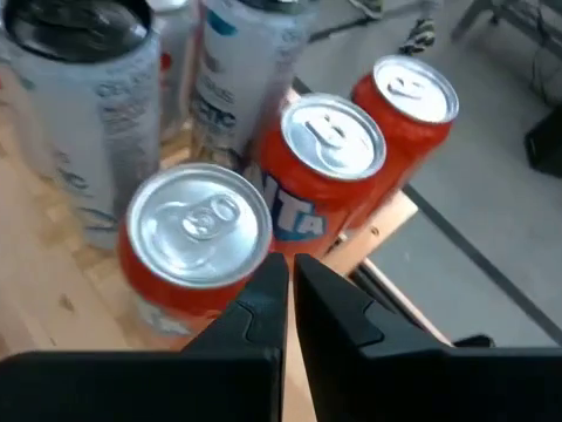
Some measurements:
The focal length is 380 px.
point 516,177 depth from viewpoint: 198.6 cm
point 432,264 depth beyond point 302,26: 137.1 cm
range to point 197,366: 3.4 cm
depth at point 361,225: 31.0 cm
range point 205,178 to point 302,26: 9.3 cm
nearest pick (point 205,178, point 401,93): point 205,178
